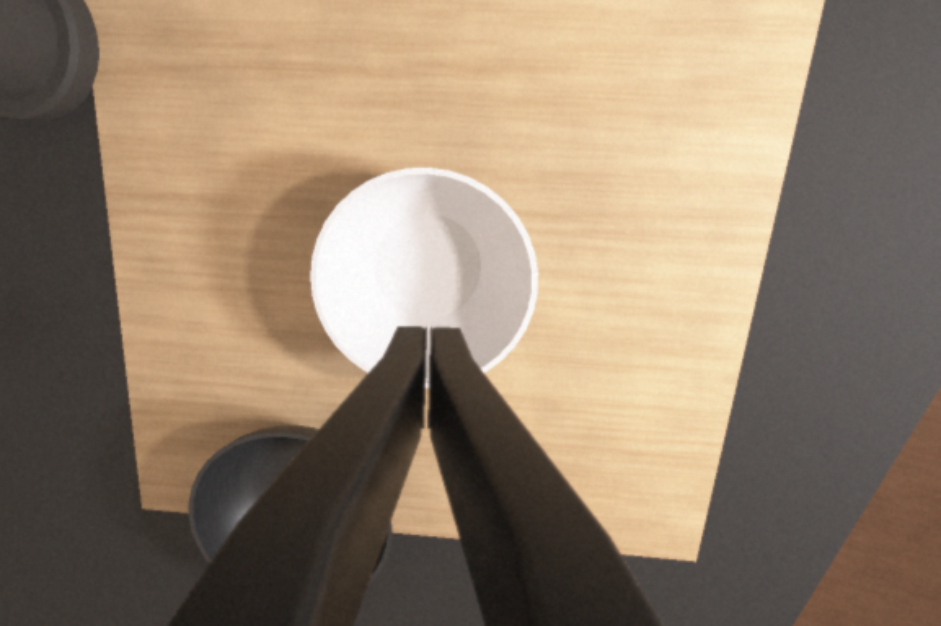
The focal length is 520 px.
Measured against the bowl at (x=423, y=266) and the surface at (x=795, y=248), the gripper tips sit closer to the bowl at (x=423, y=266).
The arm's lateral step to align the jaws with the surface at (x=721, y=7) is 15 cm right.
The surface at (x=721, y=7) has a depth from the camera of 28 cm.
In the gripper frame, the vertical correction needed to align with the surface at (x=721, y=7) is 13 cm up.
